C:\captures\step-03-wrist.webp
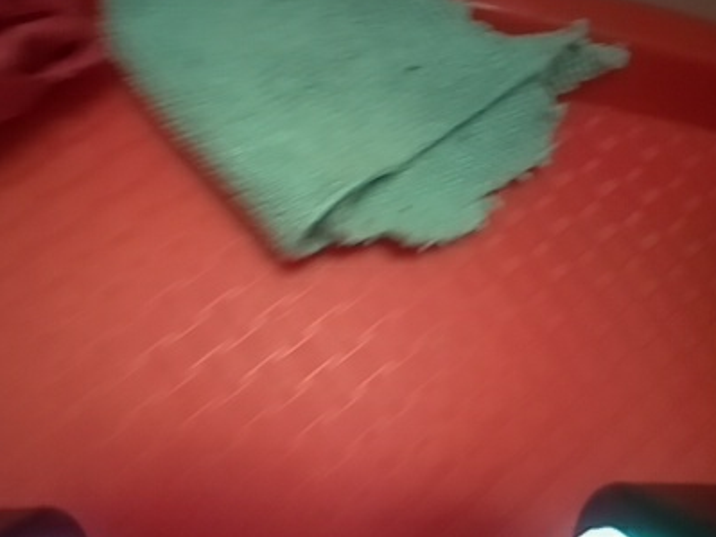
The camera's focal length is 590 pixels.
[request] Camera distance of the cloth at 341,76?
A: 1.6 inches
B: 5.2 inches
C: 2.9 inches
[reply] B
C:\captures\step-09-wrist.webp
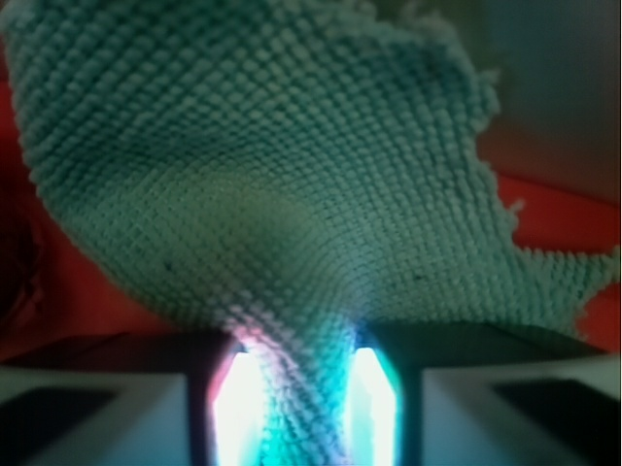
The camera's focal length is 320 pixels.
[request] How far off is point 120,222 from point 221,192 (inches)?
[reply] 0.8 inches
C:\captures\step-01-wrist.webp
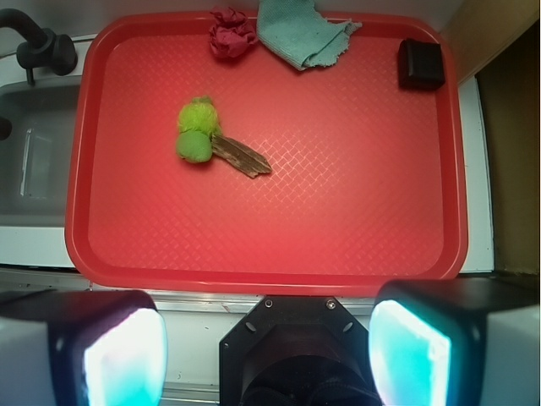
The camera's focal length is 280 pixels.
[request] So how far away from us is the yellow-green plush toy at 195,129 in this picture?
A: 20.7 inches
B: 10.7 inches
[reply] B
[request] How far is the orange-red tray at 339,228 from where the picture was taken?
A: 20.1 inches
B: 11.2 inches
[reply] B
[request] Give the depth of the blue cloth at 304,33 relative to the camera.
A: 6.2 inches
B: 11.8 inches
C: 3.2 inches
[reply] B
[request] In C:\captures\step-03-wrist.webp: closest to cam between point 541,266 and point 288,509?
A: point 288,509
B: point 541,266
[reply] A
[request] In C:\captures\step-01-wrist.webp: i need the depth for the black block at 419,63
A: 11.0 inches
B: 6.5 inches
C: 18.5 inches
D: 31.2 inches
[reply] A
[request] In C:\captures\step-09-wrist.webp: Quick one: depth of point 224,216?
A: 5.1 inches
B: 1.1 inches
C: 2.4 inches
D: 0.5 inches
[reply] C
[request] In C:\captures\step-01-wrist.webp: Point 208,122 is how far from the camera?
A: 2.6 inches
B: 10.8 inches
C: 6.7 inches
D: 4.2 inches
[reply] B
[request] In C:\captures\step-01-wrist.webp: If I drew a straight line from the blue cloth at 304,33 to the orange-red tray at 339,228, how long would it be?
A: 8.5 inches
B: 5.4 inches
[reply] A
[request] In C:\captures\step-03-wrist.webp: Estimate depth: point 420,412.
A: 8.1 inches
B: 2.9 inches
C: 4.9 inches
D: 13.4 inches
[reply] C
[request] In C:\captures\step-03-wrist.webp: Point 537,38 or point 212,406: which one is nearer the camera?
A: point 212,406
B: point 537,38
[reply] A
